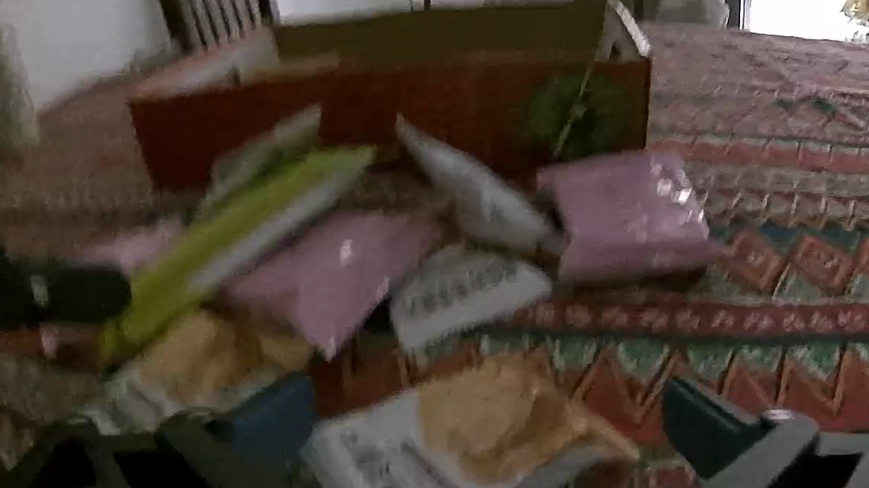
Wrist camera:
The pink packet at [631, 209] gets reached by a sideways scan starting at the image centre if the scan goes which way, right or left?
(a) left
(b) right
(b) right
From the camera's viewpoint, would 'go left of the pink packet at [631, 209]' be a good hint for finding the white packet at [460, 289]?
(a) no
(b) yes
(b) yes
